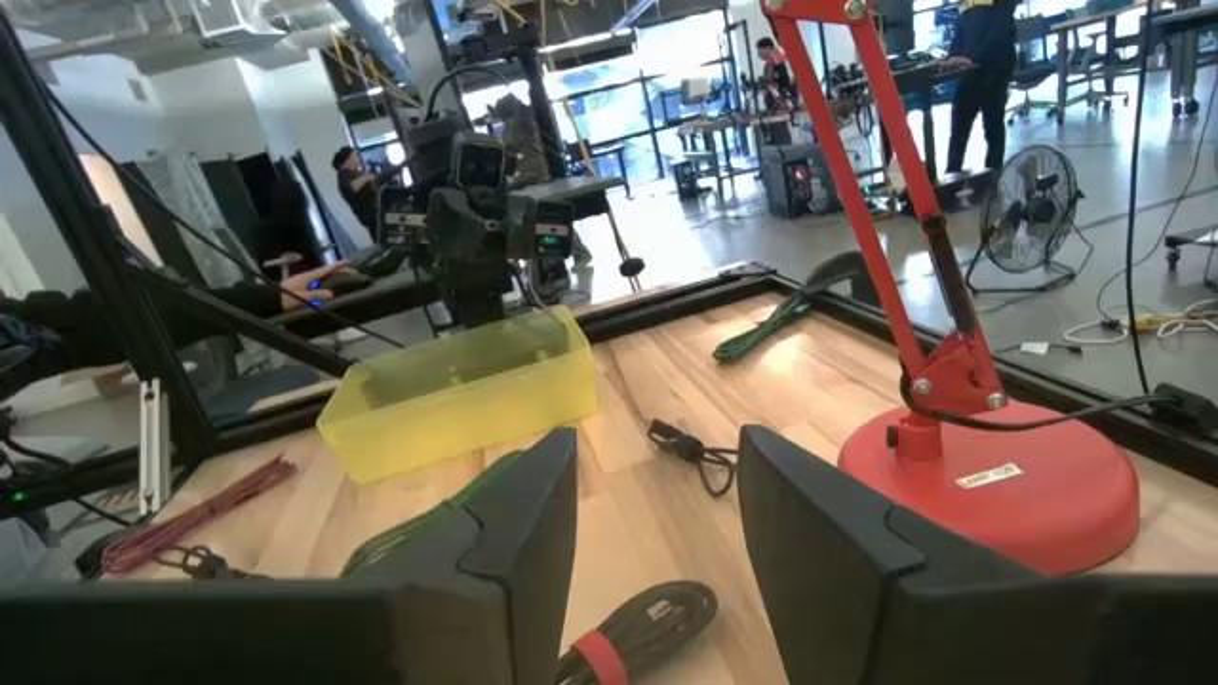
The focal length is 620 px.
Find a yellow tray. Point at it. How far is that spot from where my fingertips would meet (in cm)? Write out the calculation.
Where the fingertips would meet: pixel (664, 451), depth ≈ 10.9 cm
Yellow tray: pixel (491, 383), depth ≈ 54.3 cm
Forward = object depth - fingertip depth = 54.3 - 10.9 = 43.4 cm
Right of the fingertips ≈ -10.9 cm
Down from the fingertips ≈ 1.4 cm
Distance = √(forward² + right² + down²) = √(43.4² + (-10.9)² + 1.4²) = 44.8 cm
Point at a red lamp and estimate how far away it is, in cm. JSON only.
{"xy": [1030, 491], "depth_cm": 31.2}
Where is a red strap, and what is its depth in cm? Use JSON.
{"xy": [594, 645], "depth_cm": 28.4}
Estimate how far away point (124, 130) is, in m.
4.582
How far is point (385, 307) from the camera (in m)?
1.177
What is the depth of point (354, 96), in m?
4.939
